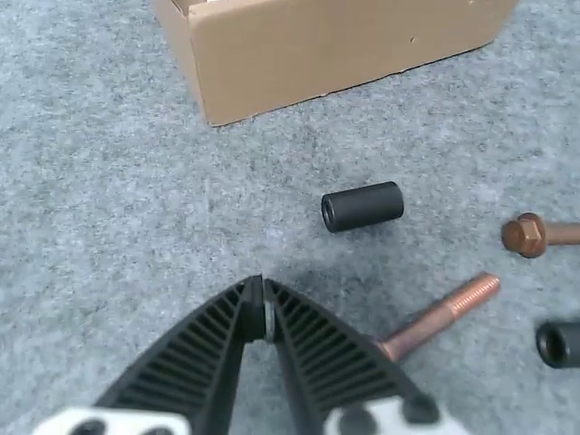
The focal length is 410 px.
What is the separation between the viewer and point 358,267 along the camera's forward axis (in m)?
0.19

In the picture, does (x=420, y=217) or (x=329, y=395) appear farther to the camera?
(x=420, y=217)

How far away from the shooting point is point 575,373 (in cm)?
17.0

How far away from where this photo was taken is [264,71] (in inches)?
7.79

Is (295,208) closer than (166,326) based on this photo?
No

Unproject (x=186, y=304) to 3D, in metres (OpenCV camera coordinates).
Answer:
(-0.044, 0.037, 0.175)

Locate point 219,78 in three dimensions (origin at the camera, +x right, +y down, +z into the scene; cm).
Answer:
(-3.2, -6.5, 19.1)

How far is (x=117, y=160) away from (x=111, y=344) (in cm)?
9.1

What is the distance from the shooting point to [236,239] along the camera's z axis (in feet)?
0.62

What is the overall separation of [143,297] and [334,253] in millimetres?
86

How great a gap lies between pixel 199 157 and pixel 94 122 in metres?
0.06

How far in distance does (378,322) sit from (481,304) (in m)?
0.05

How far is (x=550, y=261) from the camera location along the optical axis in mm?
193

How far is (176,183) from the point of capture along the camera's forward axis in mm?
202

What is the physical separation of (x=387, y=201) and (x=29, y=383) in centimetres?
16.4

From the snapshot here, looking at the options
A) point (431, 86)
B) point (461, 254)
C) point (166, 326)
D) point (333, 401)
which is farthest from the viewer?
point (431, 86)

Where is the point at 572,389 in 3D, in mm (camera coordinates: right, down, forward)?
(116, 70, 167)

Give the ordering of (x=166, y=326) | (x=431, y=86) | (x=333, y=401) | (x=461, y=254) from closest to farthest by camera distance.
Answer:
(x=333, y=401)
(x=166, y=326)
(x=461, y=254)
(x=431, y=86)

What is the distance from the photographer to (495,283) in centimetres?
17.8

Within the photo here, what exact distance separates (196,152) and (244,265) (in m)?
0.07

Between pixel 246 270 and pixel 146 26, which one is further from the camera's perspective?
pixel 146 26

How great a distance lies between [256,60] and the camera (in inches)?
7.46

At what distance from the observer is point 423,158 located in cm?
21.6
